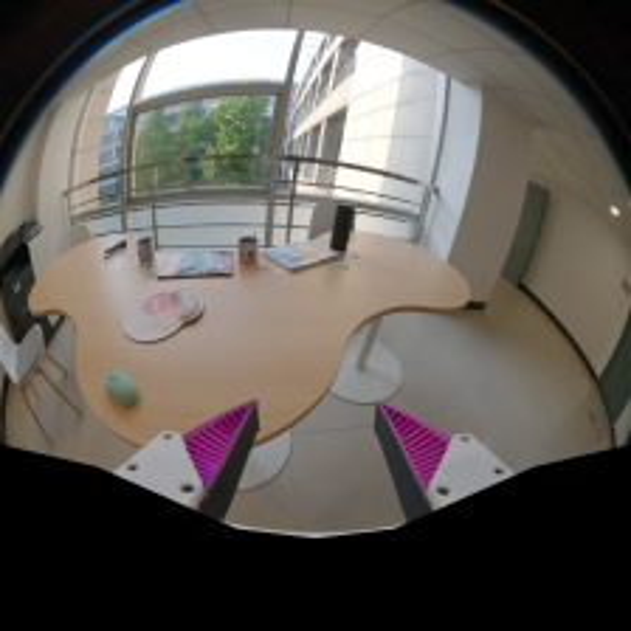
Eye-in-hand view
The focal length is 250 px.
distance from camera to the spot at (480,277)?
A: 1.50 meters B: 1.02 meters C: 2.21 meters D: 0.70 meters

C: 2.21 meters

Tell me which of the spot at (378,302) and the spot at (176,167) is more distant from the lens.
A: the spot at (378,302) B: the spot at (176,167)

B: the spot at (176,167)

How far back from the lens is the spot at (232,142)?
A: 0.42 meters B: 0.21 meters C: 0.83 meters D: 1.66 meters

D: 1.66 meters

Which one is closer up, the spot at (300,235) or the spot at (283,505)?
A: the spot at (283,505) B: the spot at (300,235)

A: the spot at (283,505)

